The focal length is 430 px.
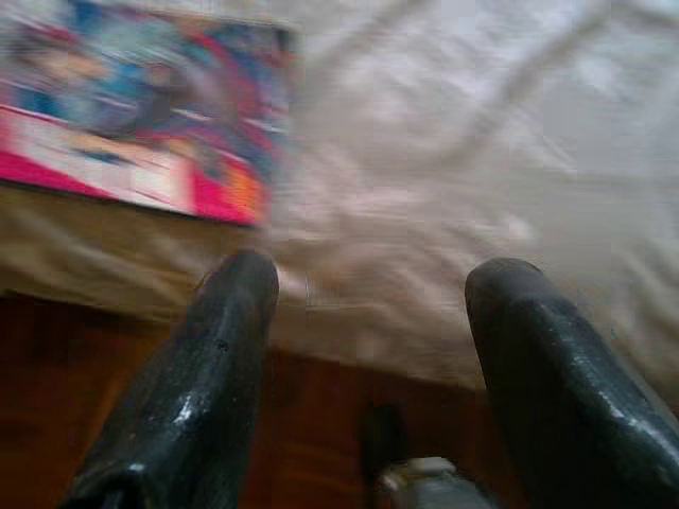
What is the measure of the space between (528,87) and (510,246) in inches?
5.10

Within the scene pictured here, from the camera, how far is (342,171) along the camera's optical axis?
299 millimetres

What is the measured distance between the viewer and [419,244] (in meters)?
0.303

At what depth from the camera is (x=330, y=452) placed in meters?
0.846

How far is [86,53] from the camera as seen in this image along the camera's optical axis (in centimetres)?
27.4

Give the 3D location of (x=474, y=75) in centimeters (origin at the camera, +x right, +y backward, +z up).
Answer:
(10.0, -32.7, 13.7)

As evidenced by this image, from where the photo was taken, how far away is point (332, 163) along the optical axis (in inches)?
11.76

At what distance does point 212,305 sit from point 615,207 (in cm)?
34.0

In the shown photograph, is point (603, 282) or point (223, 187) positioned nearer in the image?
point (223, 187)

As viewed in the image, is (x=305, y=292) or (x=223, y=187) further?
(x=305, y=292)

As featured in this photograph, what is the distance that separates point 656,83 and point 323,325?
13.18 inches

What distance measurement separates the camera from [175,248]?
0.942 feet

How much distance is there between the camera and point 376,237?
0.299 metres

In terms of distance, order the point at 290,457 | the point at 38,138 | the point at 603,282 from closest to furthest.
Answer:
the point at 38,138 → the point at 603,282 → the point at 290,457

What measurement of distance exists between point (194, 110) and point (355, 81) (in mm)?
116

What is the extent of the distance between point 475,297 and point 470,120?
256 mm

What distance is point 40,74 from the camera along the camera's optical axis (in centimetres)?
26.8

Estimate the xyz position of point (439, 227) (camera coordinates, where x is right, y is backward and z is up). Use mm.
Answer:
(68, -304, 19)

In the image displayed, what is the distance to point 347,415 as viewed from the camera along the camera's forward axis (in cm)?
85.2

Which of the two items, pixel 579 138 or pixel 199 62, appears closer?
pixel 199 62

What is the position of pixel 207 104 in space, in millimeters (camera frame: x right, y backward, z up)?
(-89, -278, 97)

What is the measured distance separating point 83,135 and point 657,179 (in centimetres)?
41.1

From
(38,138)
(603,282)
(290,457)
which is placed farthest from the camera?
(290,457)
